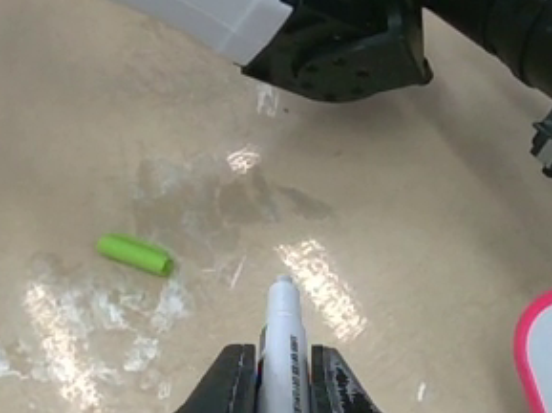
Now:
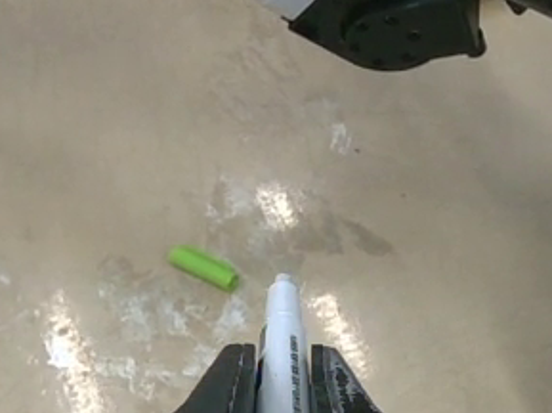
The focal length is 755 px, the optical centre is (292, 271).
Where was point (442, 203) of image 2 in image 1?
[380, 157]
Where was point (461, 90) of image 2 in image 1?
hidden
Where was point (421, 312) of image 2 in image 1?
[367, 276]
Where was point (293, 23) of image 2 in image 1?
moved
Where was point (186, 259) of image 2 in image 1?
[115, 247]
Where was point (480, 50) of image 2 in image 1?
moved
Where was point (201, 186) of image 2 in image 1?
[125, 168]
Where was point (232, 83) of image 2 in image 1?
[148, 53]
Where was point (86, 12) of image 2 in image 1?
out of view
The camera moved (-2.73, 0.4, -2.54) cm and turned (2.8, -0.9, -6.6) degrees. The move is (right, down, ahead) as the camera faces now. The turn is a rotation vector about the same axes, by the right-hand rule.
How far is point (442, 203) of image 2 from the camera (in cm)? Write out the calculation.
Same point in image 1: (380, 157)
Lens distortion: small
Corrected for the turn = (380, 157) rotated by (-2.8, 0.9, 6.6) degrees = (402, 206)
Shift in x = 402 − 442 = -40 px
Pixels from centre = 402 − 292 = 110 px
Depth = (focal length × move right − pixels from centre × move ahead) ÷ shift = (755 × (-2.73) − 110 × (-2.54)) ÷ (-40) = (-2061.15 − (-279.4)) ÷ (-40) = -1781.75 ÷ (-40) = 44.5 cm
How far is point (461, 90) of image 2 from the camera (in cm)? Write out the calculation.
Same point in image 1: hidden, so can't triangulate
Depth by eye ≈ 47.4 cm
